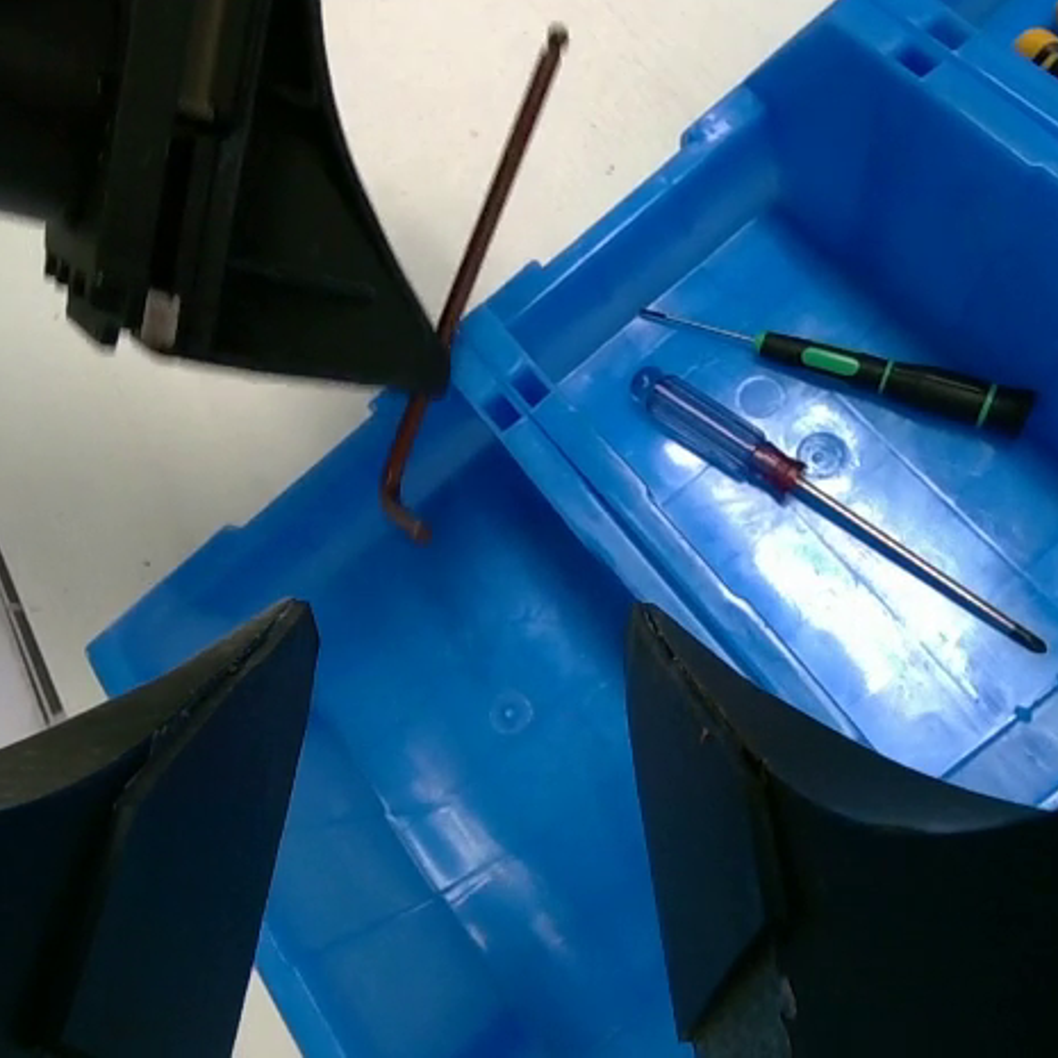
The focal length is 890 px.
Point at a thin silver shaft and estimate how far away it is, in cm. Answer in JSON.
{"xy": [893, 547], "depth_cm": 31.6}
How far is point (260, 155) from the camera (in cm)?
19.3
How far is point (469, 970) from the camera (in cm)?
31.3
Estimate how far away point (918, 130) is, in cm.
25.9
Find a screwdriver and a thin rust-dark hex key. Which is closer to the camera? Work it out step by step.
Screwdriver: pixel (695, 419), depth ≈ 34.4 cm
Thin rust-dark hex key: pixel (451, 319), depth ≈ 25.5 cm
Depths: 25.5 < 34.4
Closer: thin rust-dark hex key
